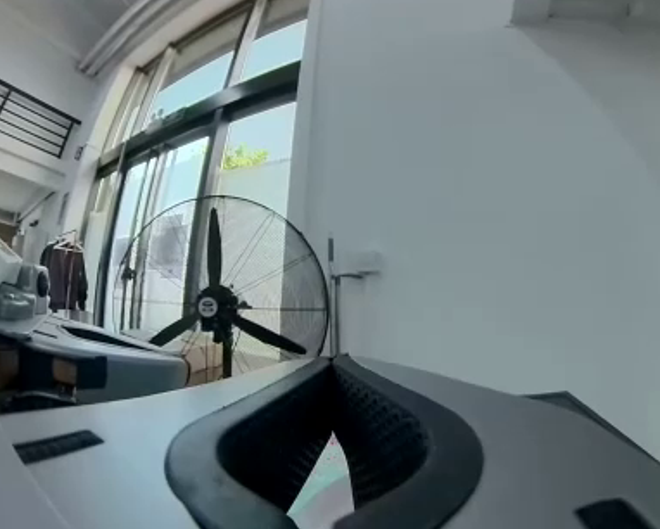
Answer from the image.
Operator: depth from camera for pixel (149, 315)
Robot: About 1.871 meters
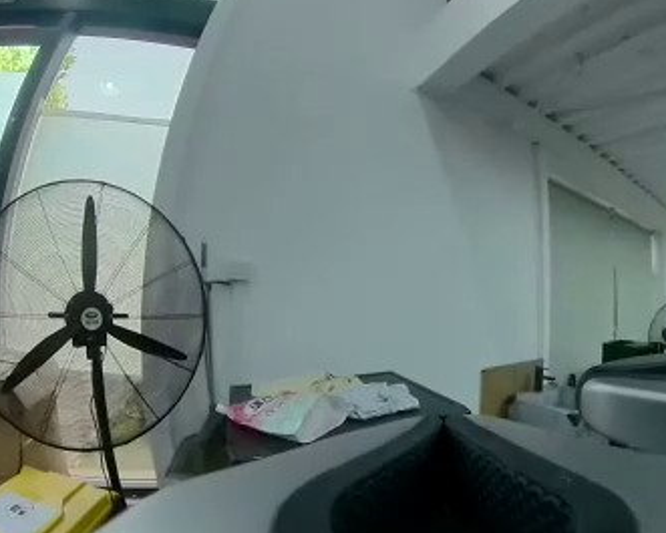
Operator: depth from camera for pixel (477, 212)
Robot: About 1.643 meters
